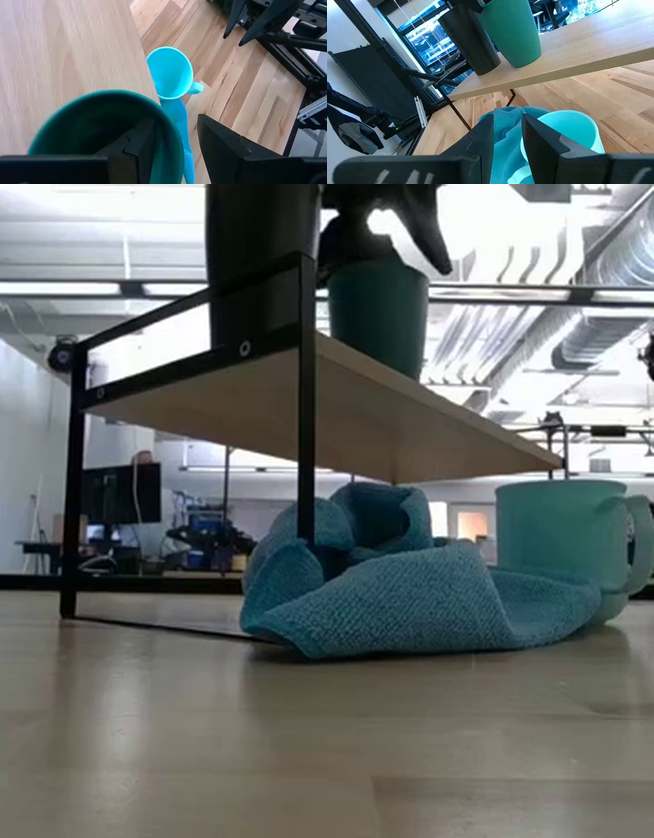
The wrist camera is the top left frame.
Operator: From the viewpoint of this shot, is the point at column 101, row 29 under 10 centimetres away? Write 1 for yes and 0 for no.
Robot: 0
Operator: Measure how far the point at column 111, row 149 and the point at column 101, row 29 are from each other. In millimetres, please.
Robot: Straight line: 167 millimetres.
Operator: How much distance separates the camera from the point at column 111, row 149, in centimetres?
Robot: 6.1 centimetres, roughly.
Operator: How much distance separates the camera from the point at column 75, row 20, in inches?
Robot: 7.2 inches, roughly.
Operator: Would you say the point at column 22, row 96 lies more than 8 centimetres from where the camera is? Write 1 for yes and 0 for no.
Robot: 1
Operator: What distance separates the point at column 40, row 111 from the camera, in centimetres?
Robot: About 16.4 centimetres.
